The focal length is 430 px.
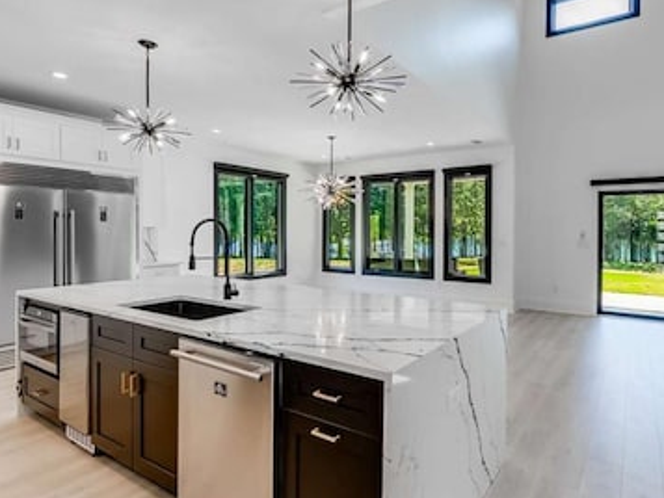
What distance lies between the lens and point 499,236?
6.64 m

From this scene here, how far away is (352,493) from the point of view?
1.48m

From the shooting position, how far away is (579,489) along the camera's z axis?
84.2 inches

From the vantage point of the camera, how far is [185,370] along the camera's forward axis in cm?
201

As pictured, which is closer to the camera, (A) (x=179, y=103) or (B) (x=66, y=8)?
(B) (x=66, y=8)

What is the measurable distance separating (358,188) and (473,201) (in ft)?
7.58

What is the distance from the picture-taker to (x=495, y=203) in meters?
6.67

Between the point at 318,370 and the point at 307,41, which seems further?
the point at 307,41

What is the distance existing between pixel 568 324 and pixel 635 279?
4.76 ft

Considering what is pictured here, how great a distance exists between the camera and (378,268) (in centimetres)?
821

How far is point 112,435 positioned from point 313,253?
21.4 feet

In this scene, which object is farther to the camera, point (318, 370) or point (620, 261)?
point (620, 261)

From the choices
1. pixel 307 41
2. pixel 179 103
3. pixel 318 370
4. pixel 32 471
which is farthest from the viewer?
pixel 179 103

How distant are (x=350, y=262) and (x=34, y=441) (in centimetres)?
614

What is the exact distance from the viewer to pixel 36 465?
264 cm

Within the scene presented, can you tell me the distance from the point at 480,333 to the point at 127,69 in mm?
3556

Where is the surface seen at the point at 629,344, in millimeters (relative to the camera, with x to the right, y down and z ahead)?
(3540, 1128, 4656)

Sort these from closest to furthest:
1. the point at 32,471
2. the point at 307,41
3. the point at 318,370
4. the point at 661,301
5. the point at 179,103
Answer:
the point at 318,370
the point at 32,471
the point at 307,41
the point at 179,103
the point at 661,301

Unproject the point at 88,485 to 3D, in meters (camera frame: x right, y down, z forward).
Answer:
(-1.21, 1.21, 2.42)

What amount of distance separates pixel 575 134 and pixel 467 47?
3182 millimetres

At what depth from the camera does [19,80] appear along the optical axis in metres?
4.19

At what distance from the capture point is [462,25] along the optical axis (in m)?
4.13

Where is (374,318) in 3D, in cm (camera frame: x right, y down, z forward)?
(24, 34, 211)
